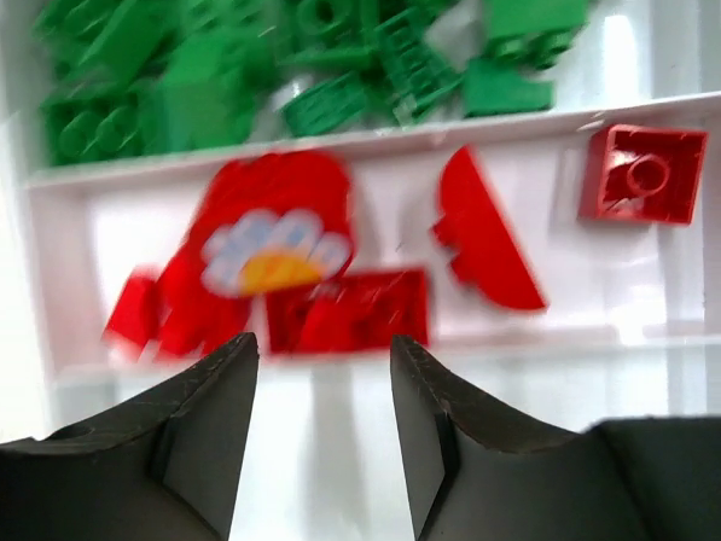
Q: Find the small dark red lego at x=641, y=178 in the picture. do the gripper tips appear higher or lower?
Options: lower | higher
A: lower
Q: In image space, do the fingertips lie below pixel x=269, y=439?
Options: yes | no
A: no
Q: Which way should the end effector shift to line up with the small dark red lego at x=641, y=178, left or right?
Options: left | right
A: right
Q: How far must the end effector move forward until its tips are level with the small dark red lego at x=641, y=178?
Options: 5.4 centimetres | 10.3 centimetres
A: 5.4 centimetres
